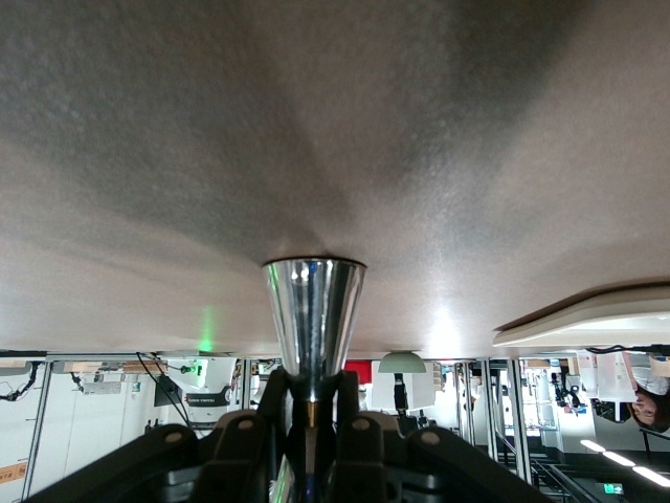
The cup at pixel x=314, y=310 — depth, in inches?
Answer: 5in
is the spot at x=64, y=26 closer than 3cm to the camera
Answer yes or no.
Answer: no
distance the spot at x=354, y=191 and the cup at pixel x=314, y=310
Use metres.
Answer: 0.06m
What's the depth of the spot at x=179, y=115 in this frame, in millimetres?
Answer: 62mm
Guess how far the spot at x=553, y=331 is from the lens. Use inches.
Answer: 10in
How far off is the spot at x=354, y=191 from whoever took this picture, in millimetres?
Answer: 86mm
